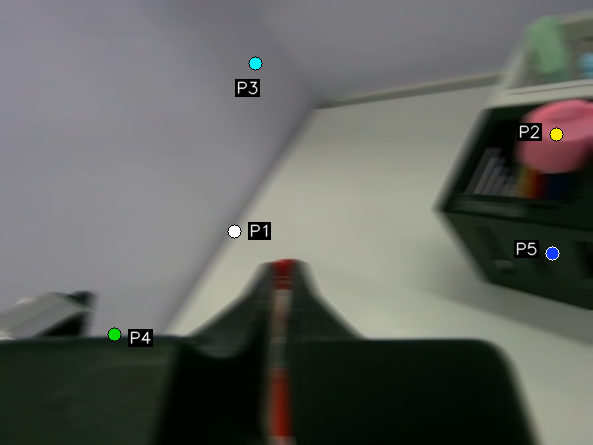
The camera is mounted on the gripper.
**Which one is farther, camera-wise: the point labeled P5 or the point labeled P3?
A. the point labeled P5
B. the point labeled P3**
B

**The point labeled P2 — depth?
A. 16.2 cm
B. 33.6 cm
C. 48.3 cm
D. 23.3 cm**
D

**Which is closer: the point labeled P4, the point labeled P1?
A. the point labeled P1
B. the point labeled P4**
B

